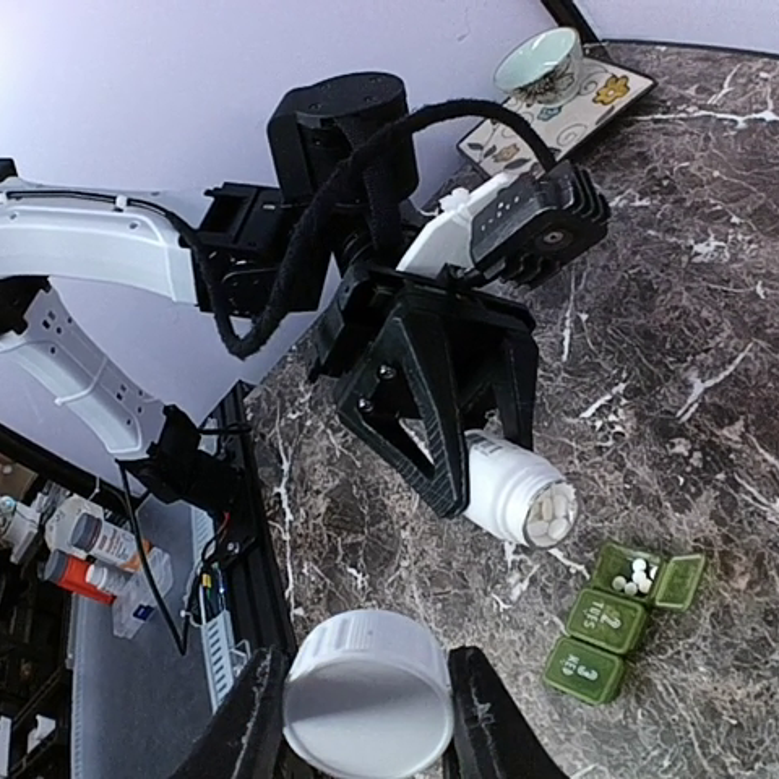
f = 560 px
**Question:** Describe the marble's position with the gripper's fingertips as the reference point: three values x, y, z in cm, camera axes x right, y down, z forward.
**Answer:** (23.3, -8.4, 21.8)

